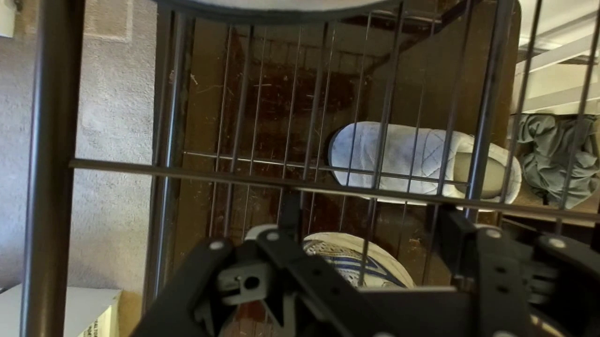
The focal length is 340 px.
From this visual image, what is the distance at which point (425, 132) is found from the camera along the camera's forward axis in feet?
1.326

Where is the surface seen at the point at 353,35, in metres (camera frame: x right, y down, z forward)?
(0.067, -0.176, 0.448)

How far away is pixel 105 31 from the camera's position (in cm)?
112.3

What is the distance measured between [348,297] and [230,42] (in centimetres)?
41.0

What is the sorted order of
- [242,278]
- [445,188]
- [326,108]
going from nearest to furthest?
[242,278], [445,188], [326,108]

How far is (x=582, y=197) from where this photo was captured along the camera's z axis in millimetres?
1227

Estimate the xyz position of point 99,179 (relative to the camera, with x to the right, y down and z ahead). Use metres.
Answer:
(-0.689, 0.028, 1.169)

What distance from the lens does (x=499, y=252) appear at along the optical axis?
108mm

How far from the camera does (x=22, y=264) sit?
1.169 metres

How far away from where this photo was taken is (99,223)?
3.878 ft

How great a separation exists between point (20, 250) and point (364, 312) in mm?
1475

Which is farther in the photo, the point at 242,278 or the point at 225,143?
the point at 225,143

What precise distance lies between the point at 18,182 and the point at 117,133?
36.5cm

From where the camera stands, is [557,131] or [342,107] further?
[557,131]

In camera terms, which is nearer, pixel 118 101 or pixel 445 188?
pixel 445 188

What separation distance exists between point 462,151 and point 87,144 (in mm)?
1167

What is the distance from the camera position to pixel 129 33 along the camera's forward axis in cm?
113.1

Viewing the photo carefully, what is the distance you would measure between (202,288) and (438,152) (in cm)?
34.7

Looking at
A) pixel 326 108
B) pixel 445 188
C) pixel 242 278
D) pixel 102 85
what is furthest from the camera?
pixel 102 85

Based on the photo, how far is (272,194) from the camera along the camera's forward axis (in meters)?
0.464

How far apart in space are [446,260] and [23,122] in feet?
4.591

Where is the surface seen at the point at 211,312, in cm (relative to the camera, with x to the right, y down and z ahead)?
(-2.4, 3.8, 9.1)

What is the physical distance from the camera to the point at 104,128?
115.1cm
